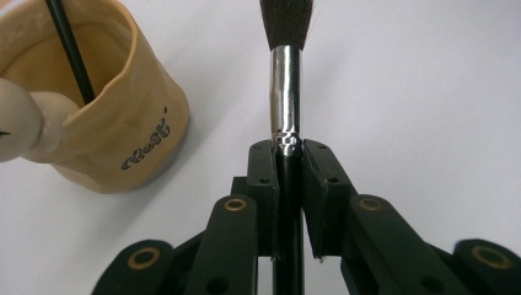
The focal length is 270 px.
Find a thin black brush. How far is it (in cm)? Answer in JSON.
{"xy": [81, 74], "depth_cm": 13.0}
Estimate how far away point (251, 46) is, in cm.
19.8
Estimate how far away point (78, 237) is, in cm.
16.0
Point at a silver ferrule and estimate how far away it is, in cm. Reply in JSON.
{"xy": [284, 87], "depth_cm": 9.0}
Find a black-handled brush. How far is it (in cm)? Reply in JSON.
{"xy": [286, 14], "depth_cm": 9.3}
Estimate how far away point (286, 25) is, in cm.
9.2
